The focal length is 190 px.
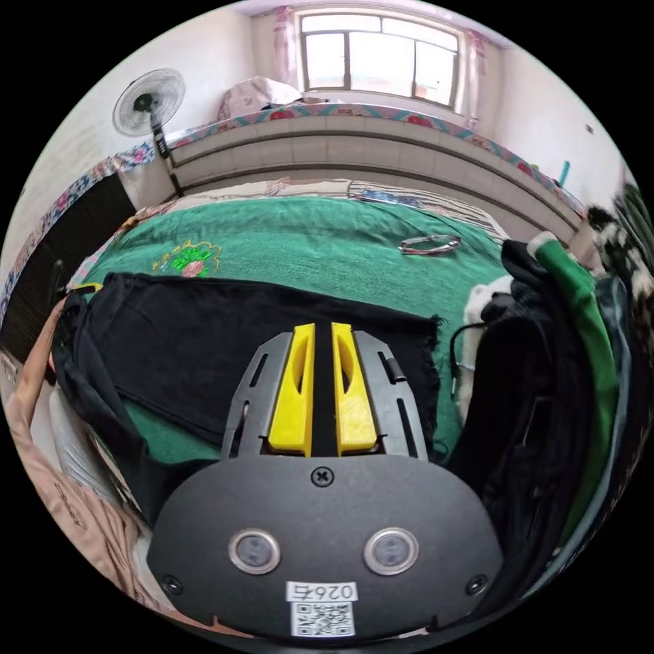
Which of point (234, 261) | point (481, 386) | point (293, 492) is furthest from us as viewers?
point (234, 261)

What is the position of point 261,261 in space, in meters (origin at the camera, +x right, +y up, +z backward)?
(-0.150, 0.154, -0.392)

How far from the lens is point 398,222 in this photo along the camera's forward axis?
0.456 meters

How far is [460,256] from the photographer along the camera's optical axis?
16.38 inches

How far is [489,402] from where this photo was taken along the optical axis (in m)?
0.150

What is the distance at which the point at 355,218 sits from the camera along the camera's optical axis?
46.6 cm

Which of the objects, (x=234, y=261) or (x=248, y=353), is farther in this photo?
(x=234, y=261)

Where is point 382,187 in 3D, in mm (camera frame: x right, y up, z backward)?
(208, 570, -622)

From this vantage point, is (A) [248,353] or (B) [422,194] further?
(B) [422,194]

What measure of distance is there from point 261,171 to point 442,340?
1.668 m

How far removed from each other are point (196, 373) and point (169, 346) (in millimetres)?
101

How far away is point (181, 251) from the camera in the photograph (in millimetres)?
454

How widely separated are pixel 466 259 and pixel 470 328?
0.893ft

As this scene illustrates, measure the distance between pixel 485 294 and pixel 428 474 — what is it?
0.348 metres

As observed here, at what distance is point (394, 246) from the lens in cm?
43.8

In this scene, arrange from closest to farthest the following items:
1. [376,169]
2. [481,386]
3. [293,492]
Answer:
[293,492] → [481,386] → [376,169]

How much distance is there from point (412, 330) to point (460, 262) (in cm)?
27.6

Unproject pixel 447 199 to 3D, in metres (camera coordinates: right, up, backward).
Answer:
(0.499, 0.559, -0.607)

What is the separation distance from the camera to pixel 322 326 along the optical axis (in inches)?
12.04

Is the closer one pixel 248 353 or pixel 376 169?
pixel 248 353

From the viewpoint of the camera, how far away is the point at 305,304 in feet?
1.084

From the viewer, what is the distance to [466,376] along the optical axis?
10.01 inches

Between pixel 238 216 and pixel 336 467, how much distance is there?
67.2 cm
